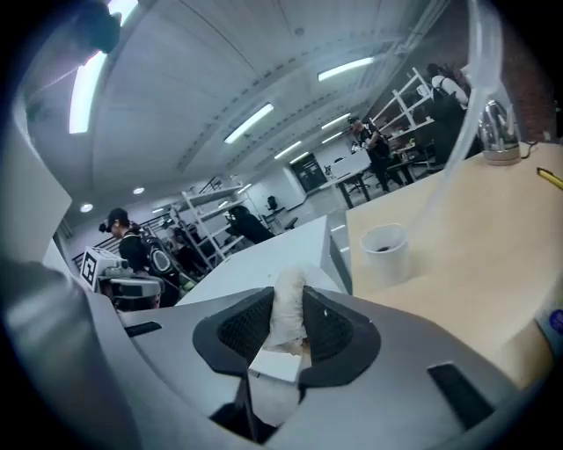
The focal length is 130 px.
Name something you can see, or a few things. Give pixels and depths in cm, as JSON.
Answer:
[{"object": "white table", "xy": [263, 261], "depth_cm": 52.2}, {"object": "tissue", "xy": [288, 310], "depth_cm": 9.3}]

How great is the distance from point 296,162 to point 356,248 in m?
5.801

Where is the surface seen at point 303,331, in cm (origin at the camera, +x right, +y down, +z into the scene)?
(1.3, 8.6, 8.8)

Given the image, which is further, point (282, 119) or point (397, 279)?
point (282, 119)

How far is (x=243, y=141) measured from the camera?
342.2cm

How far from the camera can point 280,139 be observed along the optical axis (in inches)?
176.78

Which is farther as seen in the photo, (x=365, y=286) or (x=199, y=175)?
(x=199, y=175)

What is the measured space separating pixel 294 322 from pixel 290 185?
5.506m

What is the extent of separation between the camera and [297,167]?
17.895 ft

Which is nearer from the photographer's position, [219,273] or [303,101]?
[219,273]

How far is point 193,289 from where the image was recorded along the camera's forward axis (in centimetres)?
65.1

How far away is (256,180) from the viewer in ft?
18.096

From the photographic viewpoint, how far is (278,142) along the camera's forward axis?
472.8cm

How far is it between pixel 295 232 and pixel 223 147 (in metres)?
3.717

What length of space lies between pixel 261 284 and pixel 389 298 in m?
0.319

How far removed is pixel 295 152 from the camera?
530.0cm

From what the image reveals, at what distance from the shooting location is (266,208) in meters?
5.728

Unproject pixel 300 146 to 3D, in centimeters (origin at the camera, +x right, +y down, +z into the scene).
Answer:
(52.4, -328.0, 516.4)
